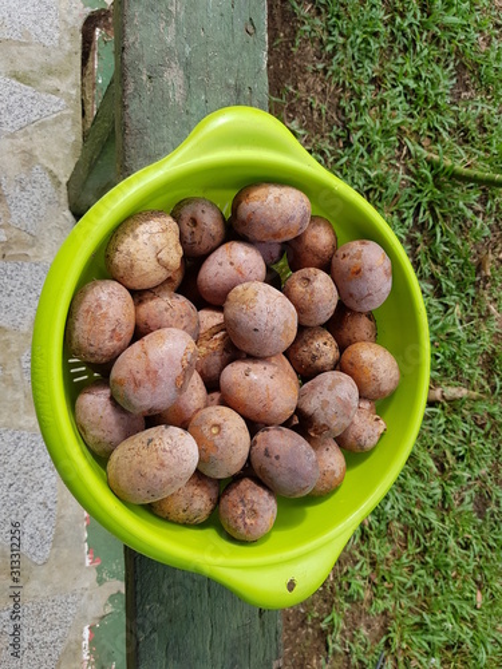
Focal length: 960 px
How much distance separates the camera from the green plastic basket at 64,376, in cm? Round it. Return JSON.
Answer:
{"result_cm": 62}
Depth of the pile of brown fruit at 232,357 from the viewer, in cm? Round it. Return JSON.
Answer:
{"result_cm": 67}
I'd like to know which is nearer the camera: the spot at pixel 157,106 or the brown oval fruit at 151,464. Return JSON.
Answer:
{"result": "brown oval fruit at 151,464"}
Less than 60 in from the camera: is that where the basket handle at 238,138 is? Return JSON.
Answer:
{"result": true}
